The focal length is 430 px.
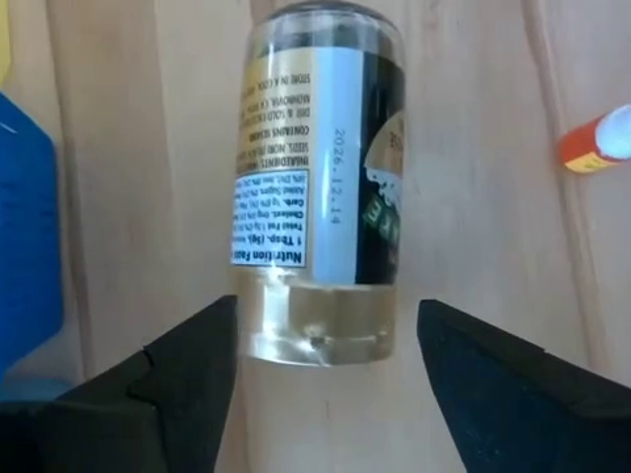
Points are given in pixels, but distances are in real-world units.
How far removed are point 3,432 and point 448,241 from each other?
0.564 feet

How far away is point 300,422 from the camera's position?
181 millimetres

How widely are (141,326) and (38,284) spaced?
4.5cm

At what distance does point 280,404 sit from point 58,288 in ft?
0.359

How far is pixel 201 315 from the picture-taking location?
9.2 centimetres

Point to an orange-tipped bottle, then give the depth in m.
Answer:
(623, 135), 0.151 m

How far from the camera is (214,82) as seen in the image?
191mm

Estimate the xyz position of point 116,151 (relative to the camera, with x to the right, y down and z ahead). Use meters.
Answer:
(-0.091, -0.039, 0.190)

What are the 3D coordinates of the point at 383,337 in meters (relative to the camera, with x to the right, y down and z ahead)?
(0.021, 0.032, 0.135)

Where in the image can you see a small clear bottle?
[321,197]

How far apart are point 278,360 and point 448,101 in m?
0.132

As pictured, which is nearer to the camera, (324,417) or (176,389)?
(176,389)

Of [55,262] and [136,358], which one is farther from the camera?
[55,262]

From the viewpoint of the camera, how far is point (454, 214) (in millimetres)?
184

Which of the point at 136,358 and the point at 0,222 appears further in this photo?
the point at 0,222

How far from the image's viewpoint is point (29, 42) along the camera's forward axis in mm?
194

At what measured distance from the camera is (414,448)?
0.588 ft

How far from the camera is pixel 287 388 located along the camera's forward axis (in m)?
0.182

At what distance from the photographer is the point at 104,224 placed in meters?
0.188
